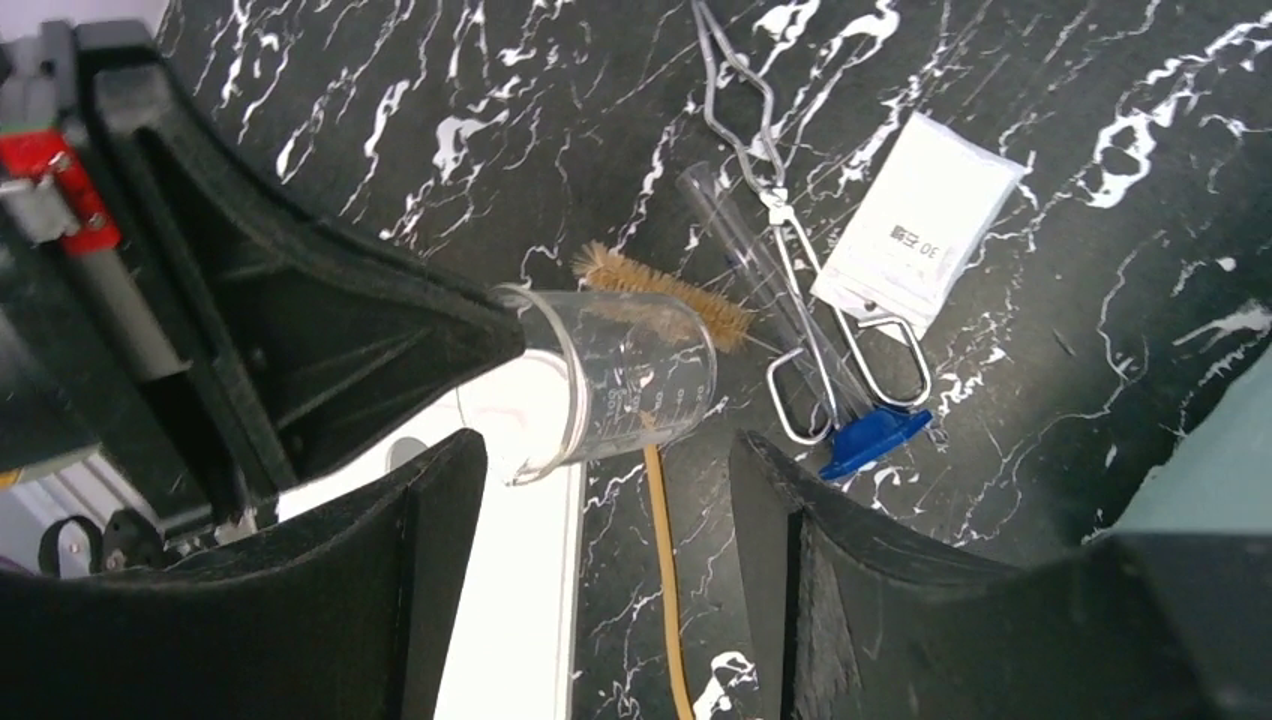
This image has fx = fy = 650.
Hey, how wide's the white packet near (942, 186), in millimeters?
That'd be about 57 millimeters.
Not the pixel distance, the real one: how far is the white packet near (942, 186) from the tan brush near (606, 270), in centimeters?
roughly 16.7 centimeters
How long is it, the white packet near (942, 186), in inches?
Looks like 3.7 inches.
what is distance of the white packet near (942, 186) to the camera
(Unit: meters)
0.304 meters, roughly.
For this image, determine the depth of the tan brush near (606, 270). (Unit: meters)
Roughly 0.341 meters from the viewpoint.
